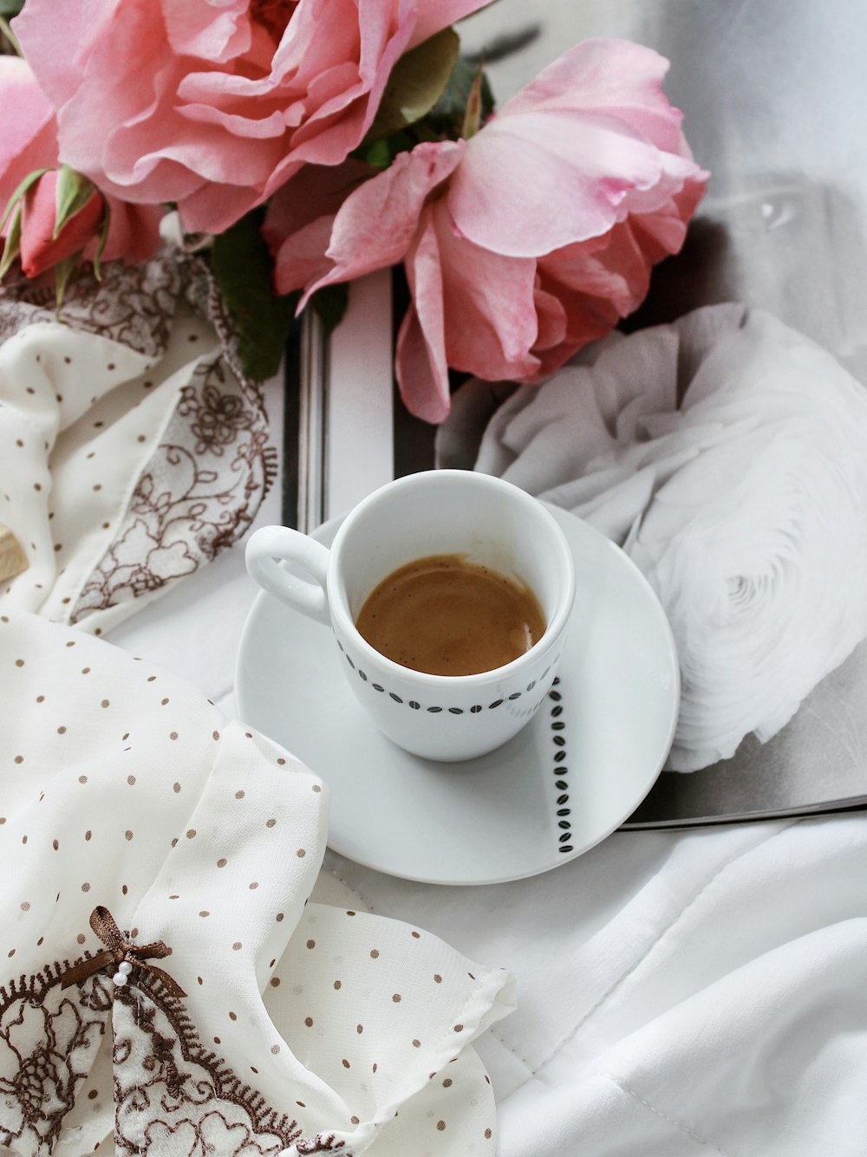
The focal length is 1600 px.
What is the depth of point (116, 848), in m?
0.403
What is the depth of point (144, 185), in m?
0.442
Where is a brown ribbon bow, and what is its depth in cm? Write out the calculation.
Location: (120, 953)
Opposite edges: (69, 965), (185, 993)
Span in the image = √((185 - 69)² + (993 - 965)²) = 119 px
Actual span ≈ 2.9 cm
Distance = focal length × actual span / span in the image = 1600 × 2.9 / 119 = 39.0 cm
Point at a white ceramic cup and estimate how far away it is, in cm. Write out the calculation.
Location: (408, 539)
Opposite edges: (344, 521), (538, 706)
Span in the image = √((538 - 344)² + (706 - 521)²) = 268 px
Actual span ≈ 6.9 cm
Distance = focal length × actual span / span in the image = 1600 × 6.9 / 268 = 41.2 cm
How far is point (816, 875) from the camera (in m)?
0.418
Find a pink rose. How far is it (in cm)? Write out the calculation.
Location: (518, 224)
Opposite edges: (282, 290), (677, 127)
Span in the image = √((677 - 282)² + (290 - 127)²) = 427 px
Actual span ≈ 12.0 cm
Distance = focal length × actual span / span in the image = 1600 × 12.0 / 427 = 45.0 cm
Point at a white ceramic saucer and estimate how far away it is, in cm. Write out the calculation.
Location: (500, 784)
Opposite edges: (247, 722), (674, 711)
Span in the image = √((674 - 247)² + (722 - 711)²) = 427 px
Actual span ≈ 11.5 cm
Distance = focal length × actual span / span in the image = 1600 × 11.5 / 427 = 43.1 cm
